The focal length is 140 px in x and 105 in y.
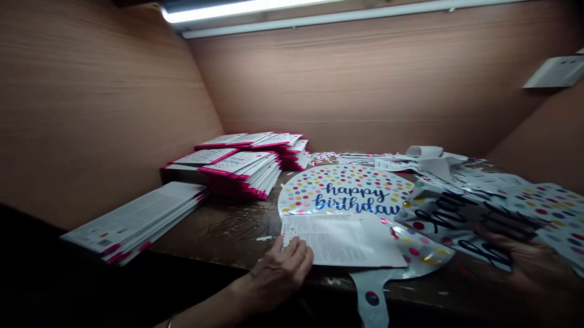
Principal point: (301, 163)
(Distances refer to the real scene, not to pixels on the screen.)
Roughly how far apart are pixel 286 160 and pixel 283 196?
0.586 ft

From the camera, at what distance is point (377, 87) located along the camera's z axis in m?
0.48

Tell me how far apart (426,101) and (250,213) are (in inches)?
30.09

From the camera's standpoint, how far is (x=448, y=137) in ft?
1.98

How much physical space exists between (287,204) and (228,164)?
22.5 cm

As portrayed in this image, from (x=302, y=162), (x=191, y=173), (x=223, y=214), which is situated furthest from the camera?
(x=302, y=162)

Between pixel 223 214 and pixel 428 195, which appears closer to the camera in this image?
pixel 428 195

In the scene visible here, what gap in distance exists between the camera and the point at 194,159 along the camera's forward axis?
1.516 feet

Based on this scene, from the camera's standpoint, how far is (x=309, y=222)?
34.5cm

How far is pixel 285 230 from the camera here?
319 millimetres

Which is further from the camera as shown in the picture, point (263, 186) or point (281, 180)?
point (281, 180)

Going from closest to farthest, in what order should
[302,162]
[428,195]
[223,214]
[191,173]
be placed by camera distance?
[428,195] → [223,214] → [191,173] → [302,162]

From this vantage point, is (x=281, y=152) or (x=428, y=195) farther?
(x=281, y=152)

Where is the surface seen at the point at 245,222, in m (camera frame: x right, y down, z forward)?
(-0.138, 0.194, 0.355)

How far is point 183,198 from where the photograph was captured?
15.00 inches

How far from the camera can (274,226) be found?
339 millimetres

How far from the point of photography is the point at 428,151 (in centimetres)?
55.3

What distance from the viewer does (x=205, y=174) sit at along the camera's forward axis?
0.41 m

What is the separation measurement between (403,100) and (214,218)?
0.78 m

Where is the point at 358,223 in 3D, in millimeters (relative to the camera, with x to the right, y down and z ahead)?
(134, 188, 336)

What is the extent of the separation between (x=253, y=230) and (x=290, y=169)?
0.31 metres

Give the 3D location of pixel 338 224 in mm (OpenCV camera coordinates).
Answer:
(87, 191, 335)

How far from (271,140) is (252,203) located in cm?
29.9
